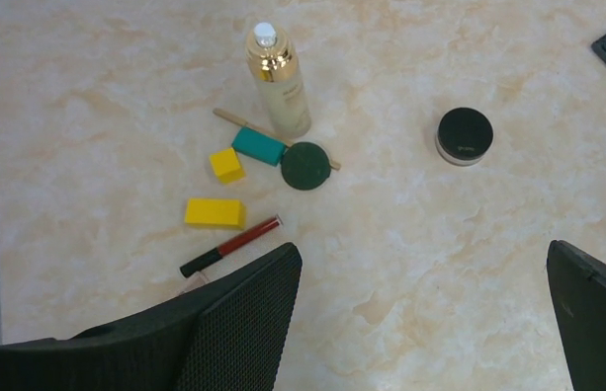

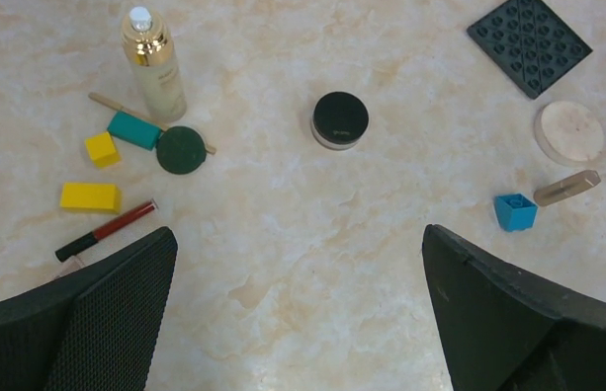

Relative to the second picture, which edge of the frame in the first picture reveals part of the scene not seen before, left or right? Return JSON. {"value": "left"}
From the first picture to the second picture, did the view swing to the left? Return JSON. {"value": "no"}
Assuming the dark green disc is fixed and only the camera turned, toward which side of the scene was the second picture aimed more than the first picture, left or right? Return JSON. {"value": "right"}
